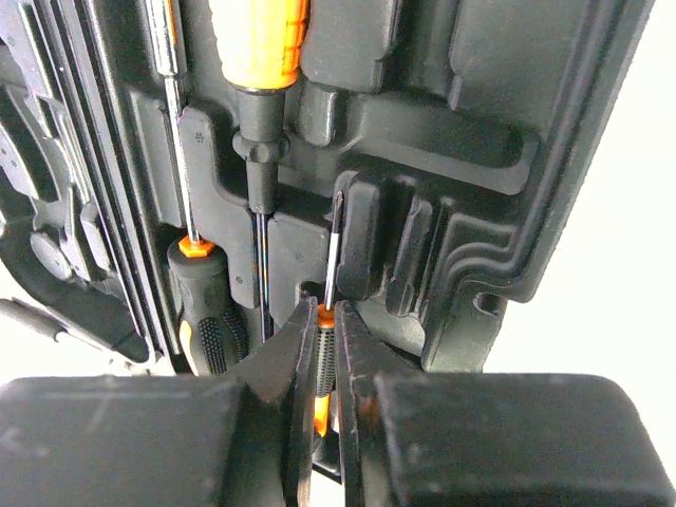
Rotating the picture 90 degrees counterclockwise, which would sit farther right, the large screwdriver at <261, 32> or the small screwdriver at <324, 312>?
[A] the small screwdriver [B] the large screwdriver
A
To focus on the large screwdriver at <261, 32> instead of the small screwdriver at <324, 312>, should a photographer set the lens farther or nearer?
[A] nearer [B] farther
A
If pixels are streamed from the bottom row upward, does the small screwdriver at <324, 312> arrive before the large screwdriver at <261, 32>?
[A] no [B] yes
B
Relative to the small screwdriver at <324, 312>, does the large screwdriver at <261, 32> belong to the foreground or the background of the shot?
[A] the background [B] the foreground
B
